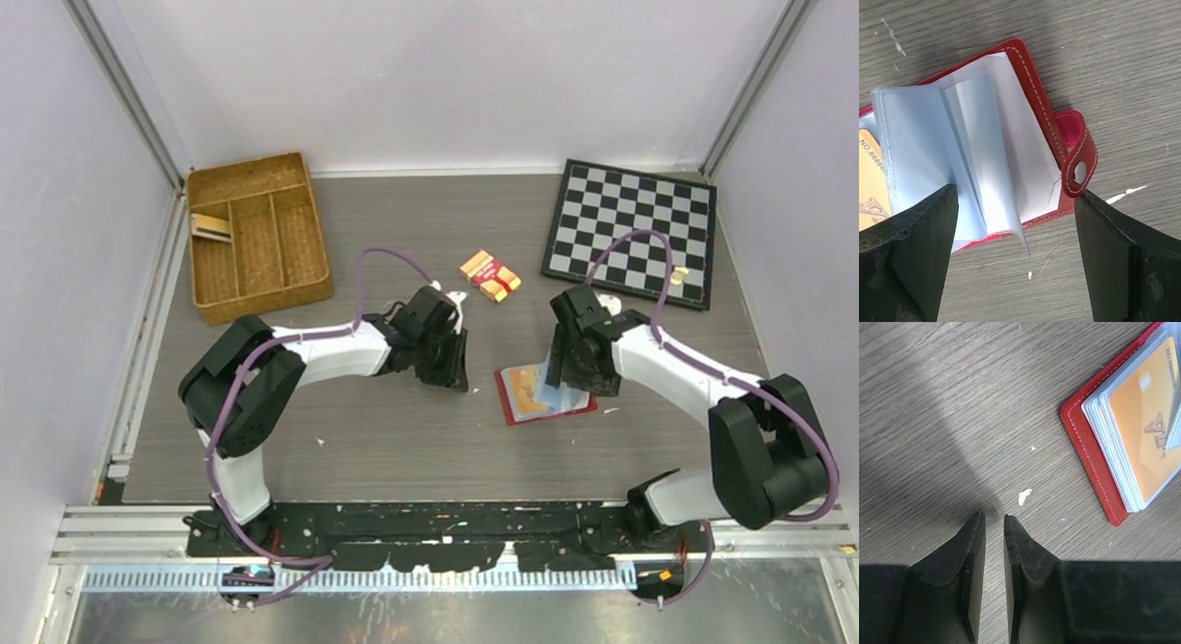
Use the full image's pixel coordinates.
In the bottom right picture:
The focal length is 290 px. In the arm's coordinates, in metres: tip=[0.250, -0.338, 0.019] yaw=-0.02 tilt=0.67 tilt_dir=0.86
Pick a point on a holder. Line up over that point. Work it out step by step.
Holder: pixel (1089, 450)
Where the gripper would land: (987, 515)
Gap right in the image ~ 0.059 m
Gap up in the image ~ 0.030 m
Image right, in the arm's axes = (cos(yaw), sin(yaw)) = (cos(-0.02), sin(-0.02)) = (1.000, -0.020)
Image up, in the arm's axes = (-sin(yaw), cos(yaw)) = (0.020, 1.000)
Move = gap right * image right + gap up * image up = 0.059 * (1.000, -0.020) + 0.030 * (0.020, 1.000) = (0.060, 0.029) m
Goal = tip + move = (0.250, -0.338) + (0.060, 0.029) = (0.310, -0.309) m
Length of the move = sqrt(0.060**2 + 0.029**2) = 0.067 m
Lined up before moving (within 0.02 m)? 0.067 >= 0.02, so no
